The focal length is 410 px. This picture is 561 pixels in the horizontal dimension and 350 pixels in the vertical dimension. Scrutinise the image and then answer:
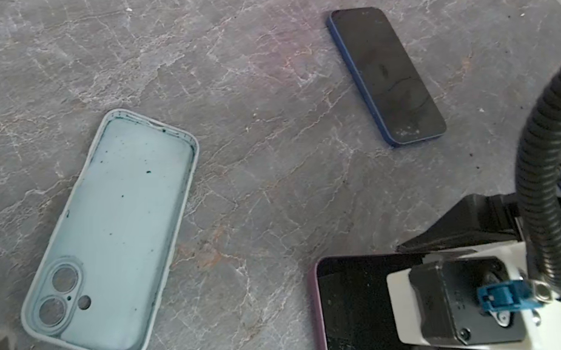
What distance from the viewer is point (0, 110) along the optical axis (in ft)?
0.839

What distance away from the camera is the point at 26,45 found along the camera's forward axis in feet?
0.920

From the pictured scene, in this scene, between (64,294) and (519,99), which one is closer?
(64,294)

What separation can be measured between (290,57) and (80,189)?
22.2 cm

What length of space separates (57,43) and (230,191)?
6.98 inches

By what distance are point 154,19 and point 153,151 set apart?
0.411 ft

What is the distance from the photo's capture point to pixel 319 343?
291mm

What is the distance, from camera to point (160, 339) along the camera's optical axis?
0.824ft

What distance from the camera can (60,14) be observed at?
0.302 metres

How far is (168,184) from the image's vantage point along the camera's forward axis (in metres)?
0.288

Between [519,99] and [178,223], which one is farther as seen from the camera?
[519,99]

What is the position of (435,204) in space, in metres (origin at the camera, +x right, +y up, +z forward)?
(0.128, -0.021, 0.381)

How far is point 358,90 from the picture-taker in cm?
40.1

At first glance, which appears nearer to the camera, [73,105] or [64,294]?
[64,294]

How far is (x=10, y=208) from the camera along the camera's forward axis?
0.238 meters

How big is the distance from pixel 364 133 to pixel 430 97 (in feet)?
0.291

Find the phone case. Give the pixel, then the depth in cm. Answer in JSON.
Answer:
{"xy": [119, 235], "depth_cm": 26.1}

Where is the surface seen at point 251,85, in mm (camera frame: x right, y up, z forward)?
(-26, 75, 353)
